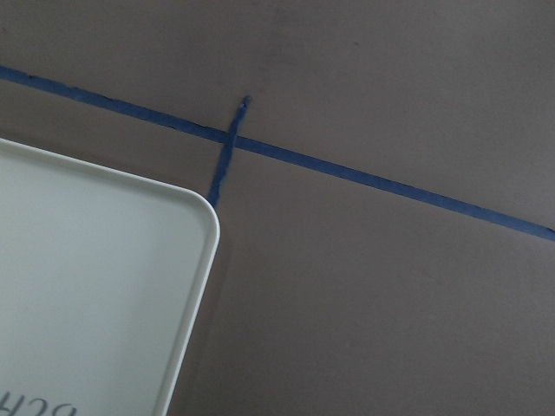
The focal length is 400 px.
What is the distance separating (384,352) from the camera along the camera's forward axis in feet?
1.091

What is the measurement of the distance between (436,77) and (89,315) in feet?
1.134

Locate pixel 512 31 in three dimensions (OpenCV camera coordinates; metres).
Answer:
(0.209, -0.160, 0.359)

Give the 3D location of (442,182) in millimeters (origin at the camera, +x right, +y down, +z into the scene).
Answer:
(141, -24, 345)

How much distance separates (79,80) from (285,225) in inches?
7.94

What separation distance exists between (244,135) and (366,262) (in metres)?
0.145

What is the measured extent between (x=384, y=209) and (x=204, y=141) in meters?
0.160

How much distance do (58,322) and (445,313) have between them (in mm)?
310

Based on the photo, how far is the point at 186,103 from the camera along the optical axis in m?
0.328

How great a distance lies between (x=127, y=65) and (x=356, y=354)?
0.981ft

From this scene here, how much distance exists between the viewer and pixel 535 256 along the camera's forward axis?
35.0 centimetres

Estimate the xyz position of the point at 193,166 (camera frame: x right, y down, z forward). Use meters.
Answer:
(-0.068, -0.035, 0.325)

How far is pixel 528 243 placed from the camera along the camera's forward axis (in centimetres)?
35.0

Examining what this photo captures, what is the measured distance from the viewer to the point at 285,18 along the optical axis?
1.114ft

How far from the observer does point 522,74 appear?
1.173 ft

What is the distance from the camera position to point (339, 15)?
1.130ft

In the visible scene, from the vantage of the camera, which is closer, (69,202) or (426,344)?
(69,202)

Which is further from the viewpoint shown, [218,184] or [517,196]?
[517,196]

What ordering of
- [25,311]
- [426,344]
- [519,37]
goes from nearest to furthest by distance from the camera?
[25,311] → [426,344] → [519,37]

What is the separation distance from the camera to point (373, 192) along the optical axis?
1.111 ft

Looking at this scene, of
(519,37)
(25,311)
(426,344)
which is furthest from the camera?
(519,37)

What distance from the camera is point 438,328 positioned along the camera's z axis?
1.108 ft

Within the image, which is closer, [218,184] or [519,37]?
[218,184]
